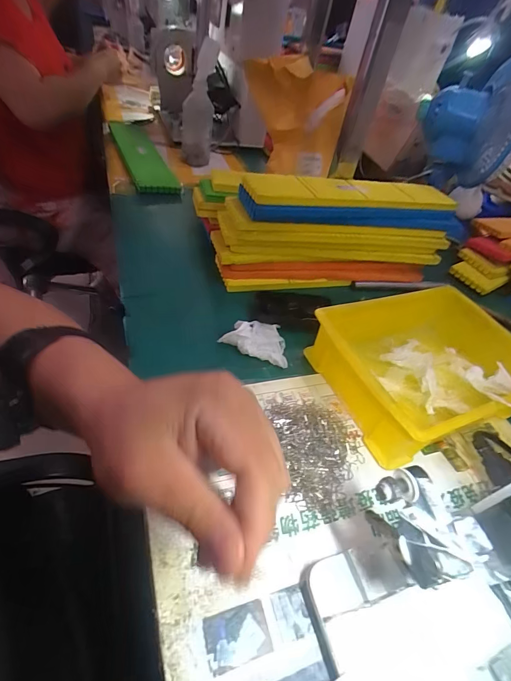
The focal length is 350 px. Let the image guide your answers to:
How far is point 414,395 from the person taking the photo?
416mm

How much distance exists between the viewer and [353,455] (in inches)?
14.14

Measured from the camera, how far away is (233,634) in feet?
0.807

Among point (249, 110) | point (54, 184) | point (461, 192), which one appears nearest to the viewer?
point (461, 192)

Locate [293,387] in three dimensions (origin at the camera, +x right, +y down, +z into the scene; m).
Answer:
(0.045, 0.055, 0.412)

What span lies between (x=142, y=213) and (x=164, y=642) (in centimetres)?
60.0

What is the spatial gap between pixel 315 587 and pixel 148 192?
2.164ft

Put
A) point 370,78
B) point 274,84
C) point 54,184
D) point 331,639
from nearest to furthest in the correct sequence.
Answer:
point 331,639
point 370,78
point 274,84
point 54,184

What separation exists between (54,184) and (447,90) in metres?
0.889

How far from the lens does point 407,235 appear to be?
54.4 cm

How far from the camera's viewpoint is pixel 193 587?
262 mm

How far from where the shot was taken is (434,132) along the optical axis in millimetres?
642

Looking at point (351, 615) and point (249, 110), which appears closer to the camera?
point (351, 615)

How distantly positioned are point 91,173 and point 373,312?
784mm

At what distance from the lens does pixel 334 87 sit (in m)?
0.651

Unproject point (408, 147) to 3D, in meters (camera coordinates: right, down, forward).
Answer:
(0.346, -0.437, 0.792)

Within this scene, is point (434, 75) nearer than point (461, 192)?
No

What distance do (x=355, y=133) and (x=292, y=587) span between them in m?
0.577

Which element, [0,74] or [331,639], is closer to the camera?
[331,639]

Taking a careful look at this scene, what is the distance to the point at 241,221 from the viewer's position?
0.463 meters

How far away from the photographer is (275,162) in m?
0.649

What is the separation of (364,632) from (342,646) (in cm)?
1.9

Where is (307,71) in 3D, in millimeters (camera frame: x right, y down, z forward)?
(88, -452, 588)
